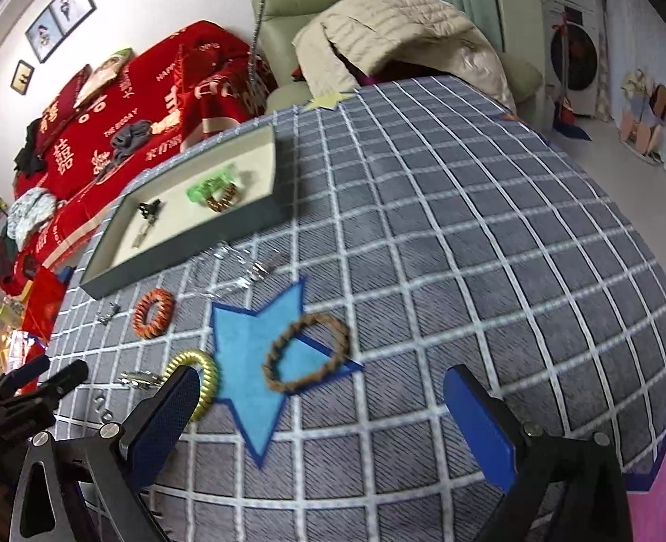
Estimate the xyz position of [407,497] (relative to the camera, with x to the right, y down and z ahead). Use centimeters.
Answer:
(4.0, 11.6, 11.2)

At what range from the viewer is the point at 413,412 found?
0.466 feet

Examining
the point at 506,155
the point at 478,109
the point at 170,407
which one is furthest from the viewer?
the point at 478,109

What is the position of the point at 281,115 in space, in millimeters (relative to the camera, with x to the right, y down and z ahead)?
(-93, -291, 479)

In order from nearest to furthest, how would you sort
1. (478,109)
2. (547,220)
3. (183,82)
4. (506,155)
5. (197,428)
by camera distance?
(197,428) → (547,220) → (506,155) → (478,109) → (183,82)

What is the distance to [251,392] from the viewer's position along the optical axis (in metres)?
0.17

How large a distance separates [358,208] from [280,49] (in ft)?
3.88

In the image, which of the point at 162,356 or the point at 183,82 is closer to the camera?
the point at 162,356

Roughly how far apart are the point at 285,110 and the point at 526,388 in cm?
55.8

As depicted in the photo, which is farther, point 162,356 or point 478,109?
point 478,109

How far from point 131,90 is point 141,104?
5.19 inches

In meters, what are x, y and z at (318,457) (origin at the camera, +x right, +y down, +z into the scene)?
(-0.007, 0.104, 0.138)

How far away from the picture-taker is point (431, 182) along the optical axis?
25.5cm

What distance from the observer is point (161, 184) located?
0.41 metres

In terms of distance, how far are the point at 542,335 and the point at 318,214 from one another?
0.691 ft

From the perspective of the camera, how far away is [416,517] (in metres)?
0.10

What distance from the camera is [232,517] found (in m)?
0.12

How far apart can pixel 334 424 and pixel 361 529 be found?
0.213 feet

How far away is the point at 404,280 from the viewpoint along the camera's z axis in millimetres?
197

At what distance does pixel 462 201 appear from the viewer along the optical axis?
231 millimetres

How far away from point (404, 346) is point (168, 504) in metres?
0.20

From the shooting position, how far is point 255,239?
0.27 metres
